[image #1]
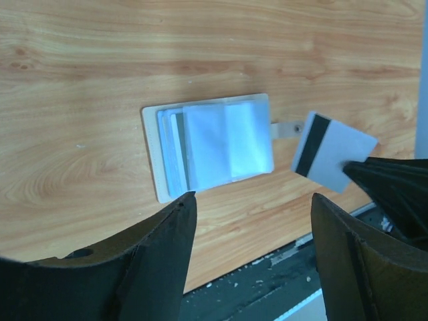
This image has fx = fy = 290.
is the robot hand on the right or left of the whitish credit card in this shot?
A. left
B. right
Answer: A
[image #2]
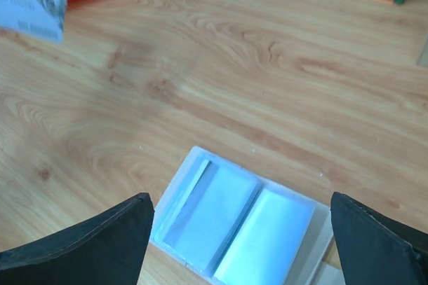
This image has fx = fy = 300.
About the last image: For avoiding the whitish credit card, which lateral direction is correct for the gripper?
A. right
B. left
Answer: A
